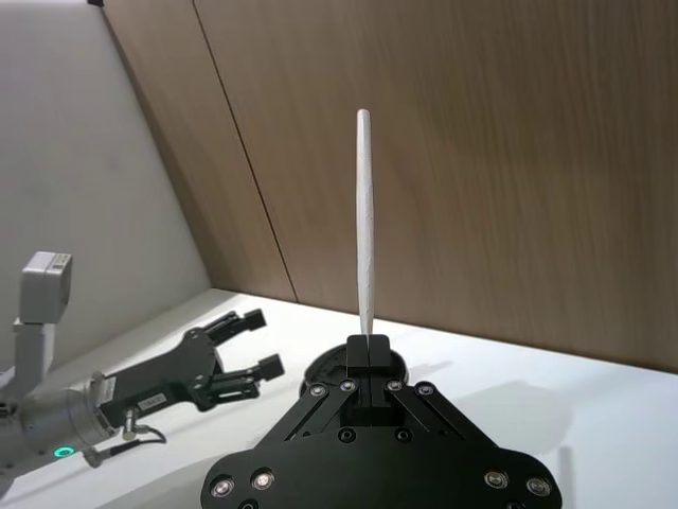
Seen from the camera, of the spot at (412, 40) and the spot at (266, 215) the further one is the spot at (266, 215).
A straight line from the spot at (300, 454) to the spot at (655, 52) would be 33 cm long.
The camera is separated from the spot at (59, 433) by 32 cm.
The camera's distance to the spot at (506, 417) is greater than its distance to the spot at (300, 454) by 25 cm.
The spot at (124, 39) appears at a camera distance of 76 cm.
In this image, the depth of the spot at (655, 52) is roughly 27 cm.
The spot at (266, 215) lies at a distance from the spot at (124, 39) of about 44 cm.
